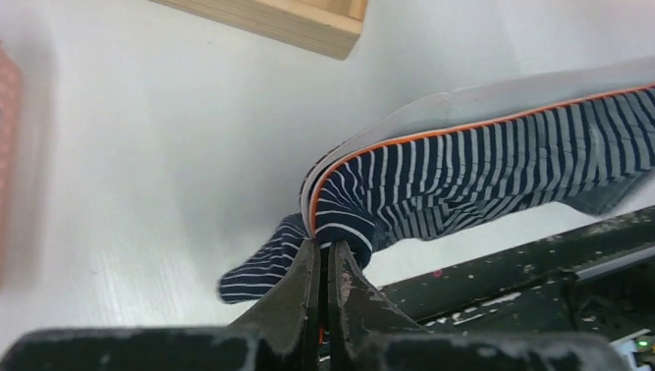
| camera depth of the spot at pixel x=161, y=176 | 15in |
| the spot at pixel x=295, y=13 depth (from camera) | 15in |
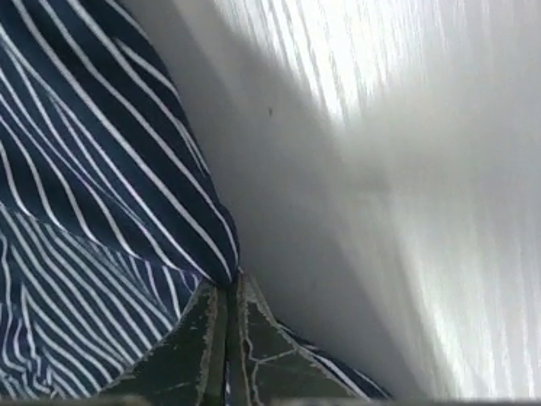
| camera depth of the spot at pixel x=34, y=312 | 9in |
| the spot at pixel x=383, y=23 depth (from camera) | 5in |
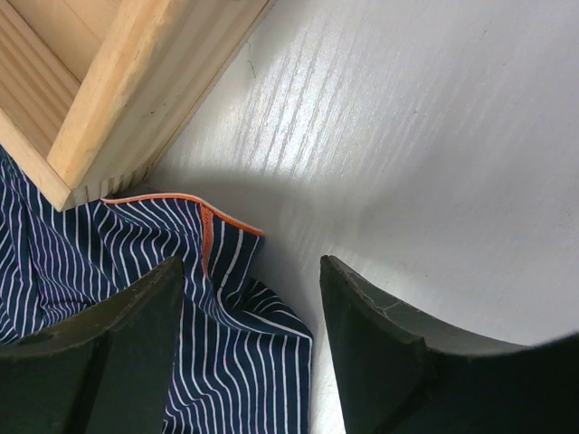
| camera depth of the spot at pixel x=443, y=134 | 5in |
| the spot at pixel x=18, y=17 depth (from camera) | 7in |
